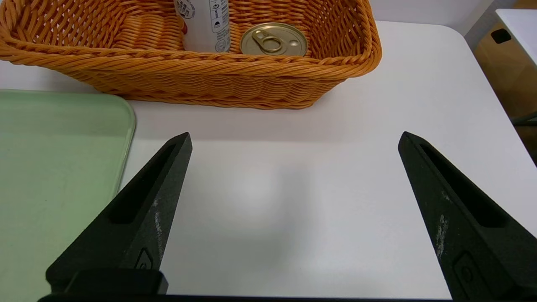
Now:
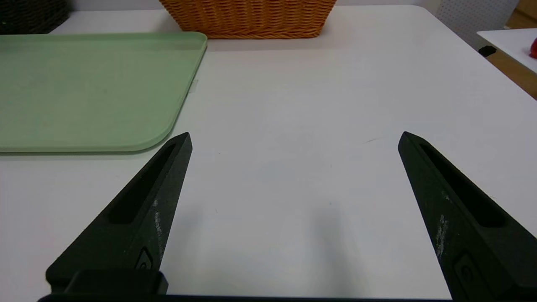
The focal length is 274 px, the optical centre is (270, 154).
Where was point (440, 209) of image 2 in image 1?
on the gripper
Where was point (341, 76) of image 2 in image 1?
[344, 225]
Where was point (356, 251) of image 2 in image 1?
out of view
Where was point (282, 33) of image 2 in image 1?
[259, 104]
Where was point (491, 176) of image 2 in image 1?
out of view
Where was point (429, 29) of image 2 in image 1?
[464, 96]
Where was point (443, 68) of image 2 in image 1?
hidden
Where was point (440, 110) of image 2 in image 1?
out of view
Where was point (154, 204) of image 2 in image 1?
on the gripper
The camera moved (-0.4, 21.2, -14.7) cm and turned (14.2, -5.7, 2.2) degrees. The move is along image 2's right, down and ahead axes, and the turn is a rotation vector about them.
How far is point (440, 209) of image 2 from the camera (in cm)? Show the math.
Same point in image 1: it moves with the camera, so can't triangulate
Estimated depth ≈ 9.2 cm
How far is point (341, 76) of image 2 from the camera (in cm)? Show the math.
Same point in image 1: (344, 225)
Lens distortion: small
Without the rotation = (344, 225) rotated by (-14.2, 5.7, -2.2) degrees = (388, 304)
Shift in y = 304 - 76 = 228 px
Pixels from centre = 304 - 154 = 150 px
Depth = (focal length × move down - pixels from centre × move ahead) / shift = (274 × 21.2 - 150 × (-14.7)) / 228 = (5808.8 - (-2205)) / 228 = 8013.8 / 228 = 35.1 cm
